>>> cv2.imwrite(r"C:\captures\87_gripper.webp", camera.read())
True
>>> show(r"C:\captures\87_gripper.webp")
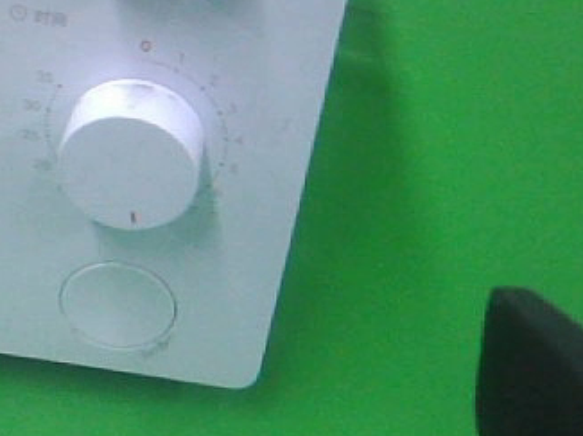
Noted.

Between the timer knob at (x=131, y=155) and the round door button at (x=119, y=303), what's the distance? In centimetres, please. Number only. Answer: 6.3
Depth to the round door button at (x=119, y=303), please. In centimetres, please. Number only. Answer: 26.3
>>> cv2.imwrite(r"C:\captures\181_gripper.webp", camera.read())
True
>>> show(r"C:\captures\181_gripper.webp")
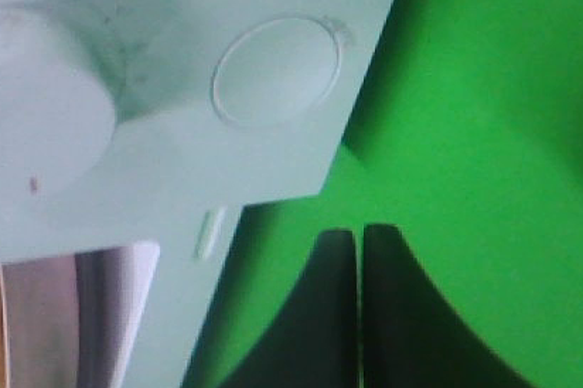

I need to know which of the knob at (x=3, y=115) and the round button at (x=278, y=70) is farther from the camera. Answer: round button
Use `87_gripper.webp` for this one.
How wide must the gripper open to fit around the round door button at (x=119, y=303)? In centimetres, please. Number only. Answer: 3.4
